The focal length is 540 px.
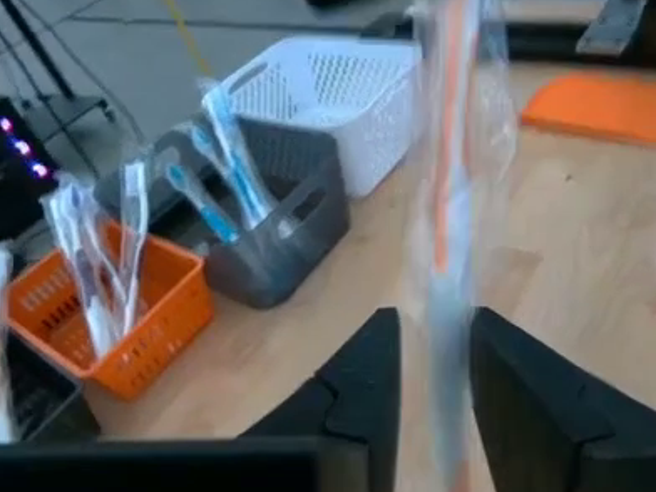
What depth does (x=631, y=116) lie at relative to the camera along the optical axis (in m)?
0.475

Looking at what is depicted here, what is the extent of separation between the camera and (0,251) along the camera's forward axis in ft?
1.458

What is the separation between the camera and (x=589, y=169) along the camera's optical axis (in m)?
0.444

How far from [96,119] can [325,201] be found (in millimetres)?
2974

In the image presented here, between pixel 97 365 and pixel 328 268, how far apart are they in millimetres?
181

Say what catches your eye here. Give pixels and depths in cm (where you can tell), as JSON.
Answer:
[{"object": "wrapper", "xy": [442, 318]}, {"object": "orange-handled toothbrush", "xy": [445, 126], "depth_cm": 10.5}]

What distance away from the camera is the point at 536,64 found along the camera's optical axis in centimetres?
59.2

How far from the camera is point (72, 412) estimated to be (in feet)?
1.189

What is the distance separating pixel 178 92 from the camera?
120.09 inches

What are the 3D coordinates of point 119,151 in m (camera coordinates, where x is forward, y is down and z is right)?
(2.693, -0.457, -0.994)

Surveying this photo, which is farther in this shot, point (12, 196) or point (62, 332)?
point (12, 196)

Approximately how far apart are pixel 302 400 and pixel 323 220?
374 mm

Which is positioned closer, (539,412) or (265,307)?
(539,412)

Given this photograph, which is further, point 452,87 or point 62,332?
point 62,332

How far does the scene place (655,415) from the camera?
6.0 cm

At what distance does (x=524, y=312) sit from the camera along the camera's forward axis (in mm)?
362

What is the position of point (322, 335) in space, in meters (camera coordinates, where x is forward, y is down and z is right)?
(0.401, 0.065, -0.003)

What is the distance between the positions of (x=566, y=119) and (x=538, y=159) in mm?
64
